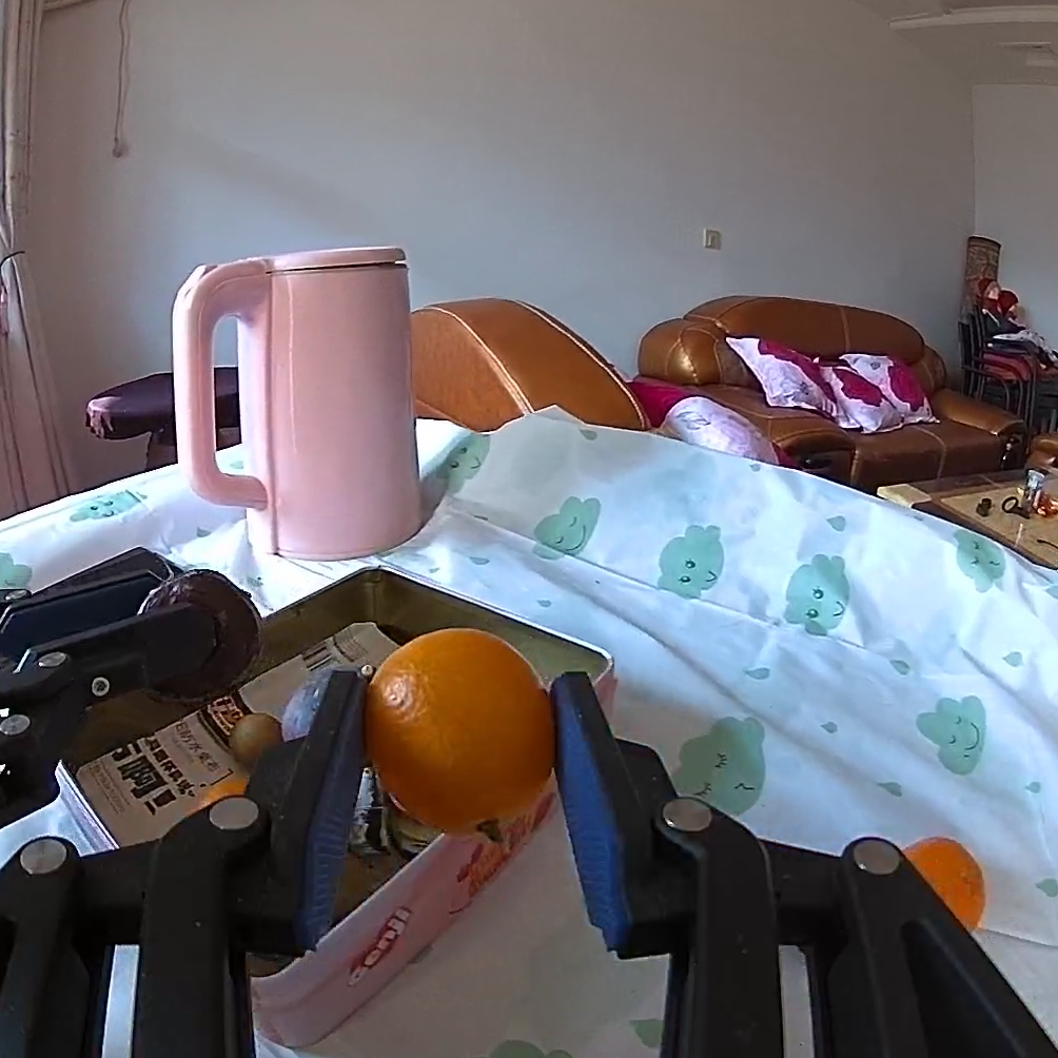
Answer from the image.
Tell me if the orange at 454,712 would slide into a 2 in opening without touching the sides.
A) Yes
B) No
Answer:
A)
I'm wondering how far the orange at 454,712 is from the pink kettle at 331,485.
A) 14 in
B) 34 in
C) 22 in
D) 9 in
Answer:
A)
